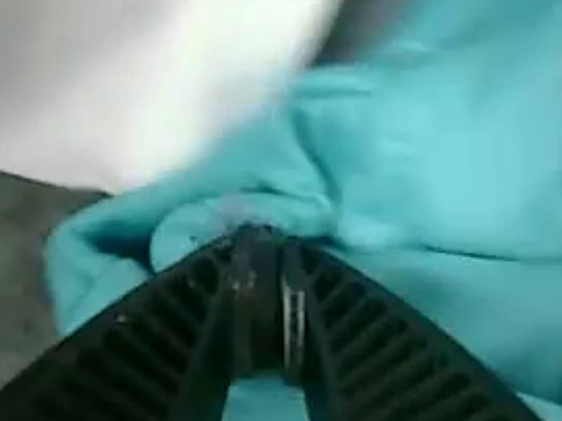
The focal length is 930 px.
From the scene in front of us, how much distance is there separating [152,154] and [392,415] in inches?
1.89

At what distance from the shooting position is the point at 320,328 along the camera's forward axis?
0.112 m

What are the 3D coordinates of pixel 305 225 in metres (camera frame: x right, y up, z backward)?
(0.003, -0.002, -0.128)

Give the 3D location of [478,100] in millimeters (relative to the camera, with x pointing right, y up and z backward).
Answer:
(26, 15, -123)

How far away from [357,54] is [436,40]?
15 millimetres

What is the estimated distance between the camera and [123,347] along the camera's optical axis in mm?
107

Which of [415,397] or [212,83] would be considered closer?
[415,397]

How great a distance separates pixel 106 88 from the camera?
122 millimetres

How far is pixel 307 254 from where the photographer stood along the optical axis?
0.125 metres

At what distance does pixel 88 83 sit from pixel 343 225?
0.127 feet

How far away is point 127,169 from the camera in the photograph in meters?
0.126

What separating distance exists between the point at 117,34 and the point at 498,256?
0.196 feet

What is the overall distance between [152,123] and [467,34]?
1.74 inches

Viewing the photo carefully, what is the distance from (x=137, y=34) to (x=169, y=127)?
13 millimetres

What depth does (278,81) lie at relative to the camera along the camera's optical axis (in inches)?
4.78

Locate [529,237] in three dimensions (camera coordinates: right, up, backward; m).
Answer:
(0.034, -0.004, -0.128)

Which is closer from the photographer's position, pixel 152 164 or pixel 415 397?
pixel 415 397

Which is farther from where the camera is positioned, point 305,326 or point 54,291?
point 54,291

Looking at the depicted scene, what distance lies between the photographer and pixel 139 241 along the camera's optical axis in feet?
0.438

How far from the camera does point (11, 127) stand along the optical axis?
126 millimetres

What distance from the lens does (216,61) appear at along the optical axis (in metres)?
0.121
